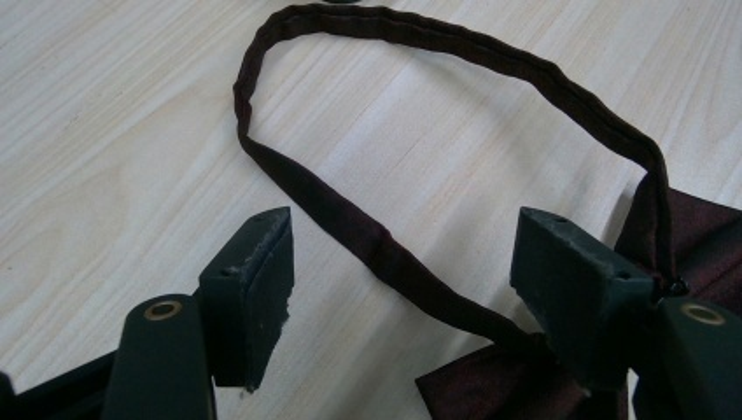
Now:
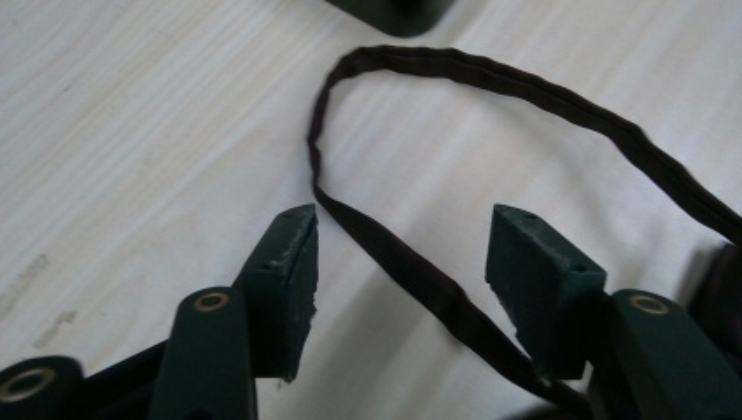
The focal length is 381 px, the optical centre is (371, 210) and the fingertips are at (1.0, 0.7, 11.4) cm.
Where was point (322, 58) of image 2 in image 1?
[258, 20]
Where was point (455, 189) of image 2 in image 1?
[387, 140]
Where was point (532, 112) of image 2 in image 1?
[463, 69]
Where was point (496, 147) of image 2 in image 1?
[427, 101]
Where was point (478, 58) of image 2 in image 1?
[407, 15]
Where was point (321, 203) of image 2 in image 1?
[250, 153]
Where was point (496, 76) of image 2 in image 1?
[425, 31]
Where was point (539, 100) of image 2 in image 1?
[467, 52]
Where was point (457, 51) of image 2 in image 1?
[386, 8]
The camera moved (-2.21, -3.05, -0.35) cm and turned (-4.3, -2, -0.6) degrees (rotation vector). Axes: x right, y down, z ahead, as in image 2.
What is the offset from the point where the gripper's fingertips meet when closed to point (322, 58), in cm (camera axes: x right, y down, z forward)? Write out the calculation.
In image 1: (258, 20)
Lens distortion: small
Corrected for the turn = (258, 20) rotated by (4.3, 2, 0.6) degrees = (270, -16)
Parallax in y = -16 - 58 = -74 px
Pixels from centre = -16 - 210 = -226 px
Depth = (focal length * move down - pixels from centre * move ahead) / parallax = (381 * (-3.05) - (-226) * (-0.35)) / (-74) = (-1162.05 - 79.1) / (-74) = -1241.15 / (-74) = 16.8 cm
Right of the camera = (x - centre x) * depth / focal length = (322 - 371) * 16.8 / 381 = -2.2 cm
Down from the camera = (y - centre y) * depth / focal length = (58 - 210) * 16.8 / 381 = -6.7 cm
Offset = (right, down, depth) - fingertips = (-2.2, -6.7, 16.8) - (1.0, 0.7, 11.4) = (-3.2, -7.4, 5.4) cm
Would closing now pinch that exact spot? no
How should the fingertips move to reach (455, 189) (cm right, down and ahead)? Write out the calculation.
In image 1: (387, 140)
Lens distortion: small
Corrected for the turn = (387, 140) rotated by (4.3, 2, 0.6) degrees = (402, 110)
Parallax in y = 110 - 189 = -79 px
Pixels from centre = 110 - 210 = -100 px
Depth = (focal length * move down - pixels from centre * move ahead) / parallax = (381 * (-3.05) - (-100) * (-0.35)) / (-79) = (-1162.05 - 35) / (-79) = -1197.05 / (-79) = 15.2 cm
Right of the camera = (x - centre x) * depth / focal length = (455 - 371) * 15.2 / 381 = 3.4 cm
Down from the camera = (y - centre y) * depth / focal length = (189 - 210) * 15.2 / 381 = -0.8 cm
Offset = (right, down, depth) - fingertips = (3.4, -0.8, 15.2) - (1.0, 0.7, 11.4) = (2.4, -1.5, 3.8) cm
Would closing now pinch that exact spot? no
